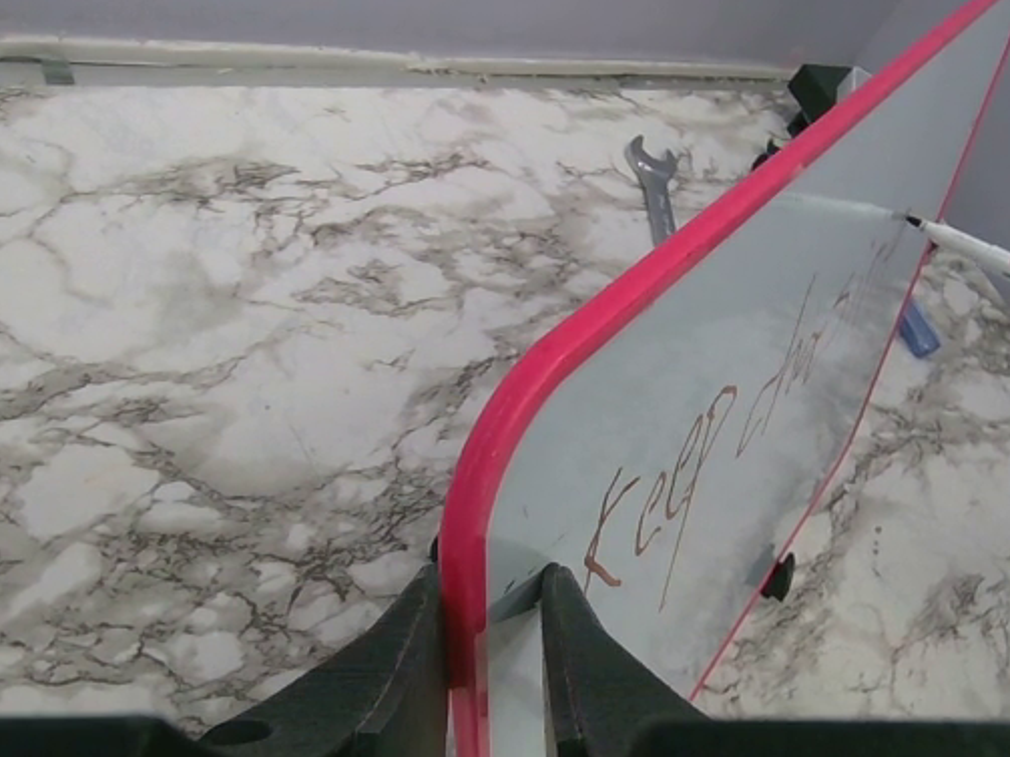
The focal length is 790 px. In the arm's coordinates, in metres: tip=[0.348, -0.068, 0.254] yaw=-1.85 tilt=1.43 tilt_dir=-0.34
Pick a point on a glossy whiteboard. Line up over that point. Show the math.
Glossy whiteboard: pixel (653, 454)
Spot straight below the gripper: (497, 585)
Error right in the image ≈ 0.033 m
Error up in the image ≈ 0.034 m
Image right, in the arm's axes = (cos(yaw), sin(yaw)) = (cos(-1.85), sin(-1.85)) = (-0.276, -0.961)
Image up, in the arm's axes = (-sin(yaw), cos(yaw)) = (0.961, -0.276)
Move = error right · image right + error up · image up = 0.033 · (-0.276, -0.961) + 0.034 · (0.961, -0.276) = (0.024, -0.041) m
Goal = tip + move = (0.348, -0.068) + (0.024, -0.041) = (0.372, -0.109) m
Length of the move = √(0.024² + (-0.041)²) = 0.048 m
Lined up before the move (within 0.02 m)? 0.048 ≥ 0.02, so no
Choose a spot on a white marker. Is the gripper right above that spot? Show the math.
White marker: pixel (1000, 264)
Spot straight below the gripper: (497, 585)
Error right in the image ≈ 0.220 m
Error up in the image ≈ 0.184 m
Image right, in the arm's axes = (cos(yaw), sin(yaw)) = (cos(-1.85), sin(-1.85)) = (-0.276, -0.961)
Image up, in the arm's axes = (-sin(yaw), cos(yaw)) = (0.961, -0.276)
Move = error right · image right + error up · image up = 0.220 · (-0.276, -0.961) + 0.184 · (0.961, -0.276) = (0.116, -0.262) m
Goal = tip + move = (0.348, -0.068) + (0.116, -0.262) = (0.464, -0.330) m
Length of the move = √(0.116² + (-0.262)²) = 0.287 m
Lined up (within 0.02 m)? 0.287 ≥ 0.02, so no
